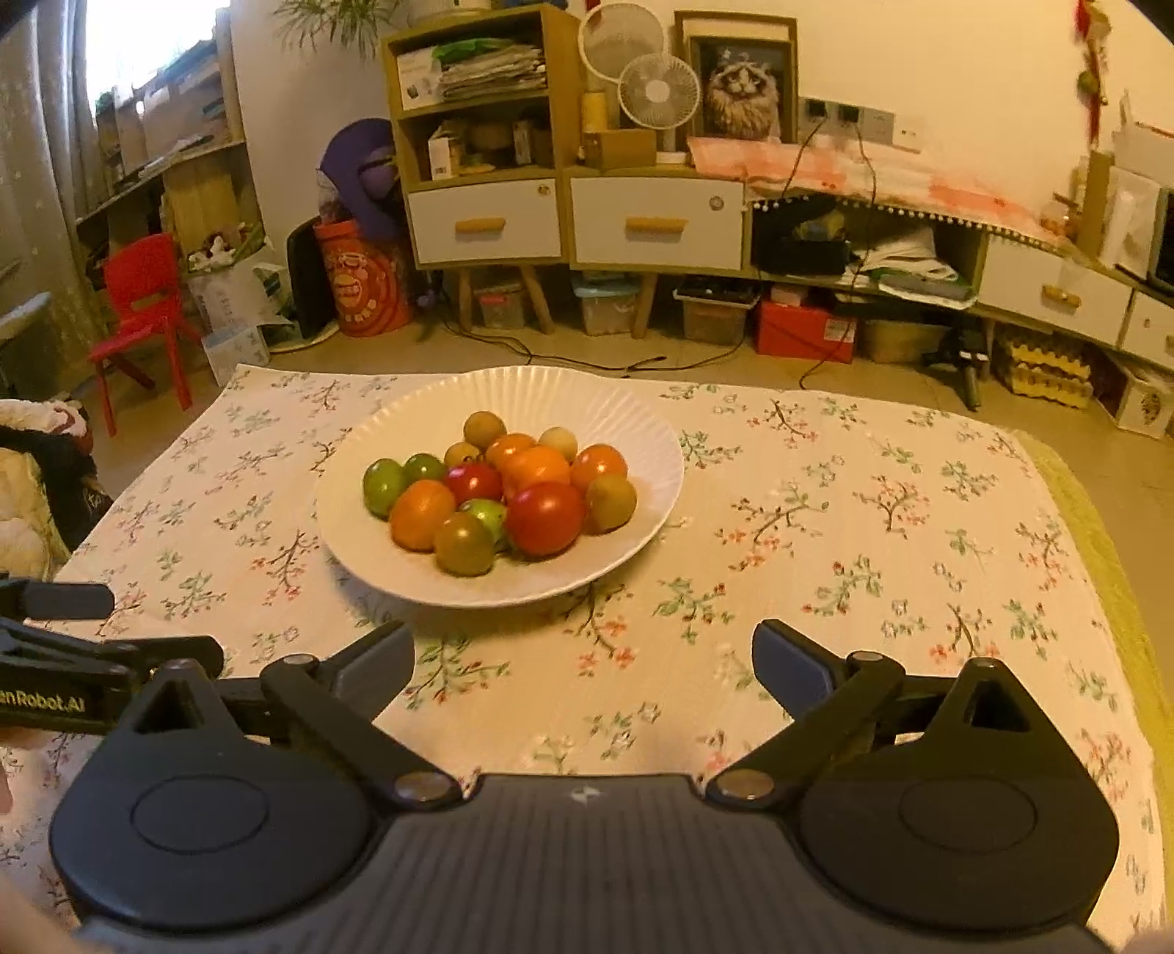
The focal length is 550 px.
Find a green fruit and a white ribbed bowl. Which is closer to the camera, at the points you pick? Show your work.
Green fruit: at (385, 478), depth ≈ 28.8 cm
White ribbed bowl: at (532, 398), depth ≈ 36.9 cm
Compare the depths: 28.8 < 36.9
Closer to the camera: green fruit
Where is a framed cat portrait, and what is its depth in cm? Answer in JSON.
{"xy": [743, 57], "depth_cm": 90.5}
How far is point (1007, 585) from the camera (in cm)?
24.3
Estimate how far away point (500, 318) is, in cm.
129.9
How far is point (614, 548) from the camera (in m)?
0.26
